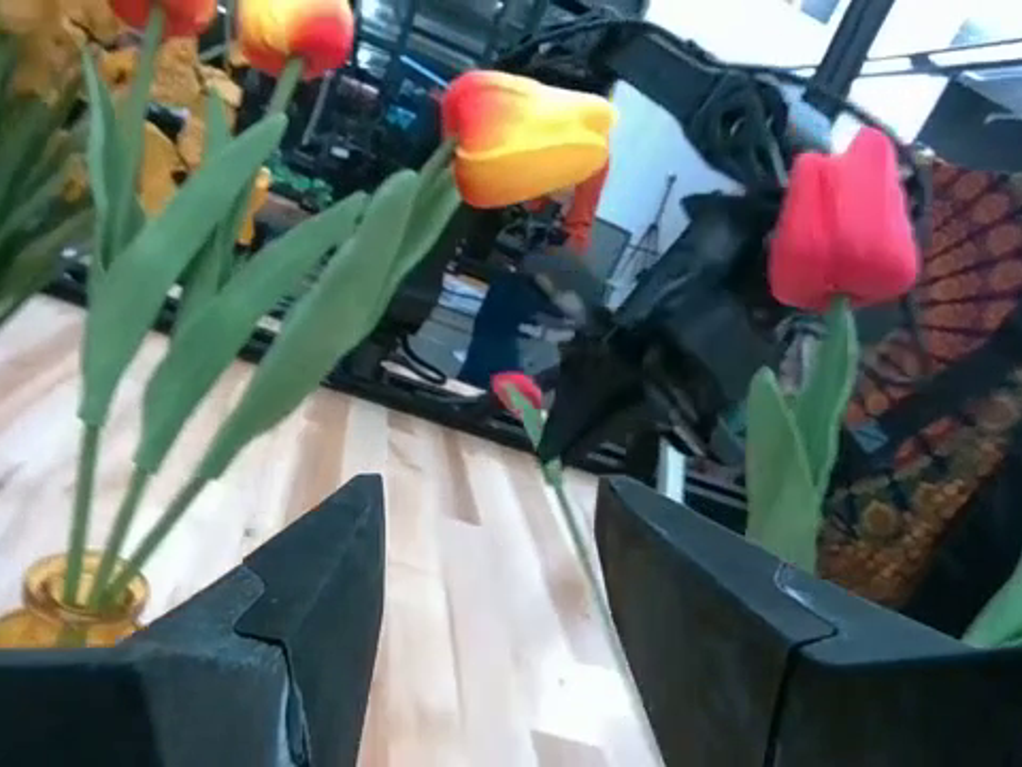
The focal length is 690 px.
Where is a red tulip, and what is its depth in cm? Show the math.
Pixel: (844, 248)
Endpoints: (818, 154), (851, 299)
Size in pixels = sqrt((851 - 818)^2 + (299 - 154)^2) = 149 px
Physical size ≈ 3.9 cm
Depth = focal length * physical size / size in pixels = 690 * 3.9 / 149 = 18.1 cm
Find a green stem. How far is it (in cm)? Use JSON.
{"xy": [88, 429], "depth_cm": 20.5}
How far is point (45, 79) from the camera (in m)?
0.224
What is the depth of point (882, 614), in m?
0.063
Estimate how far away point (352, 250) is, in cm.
16.3
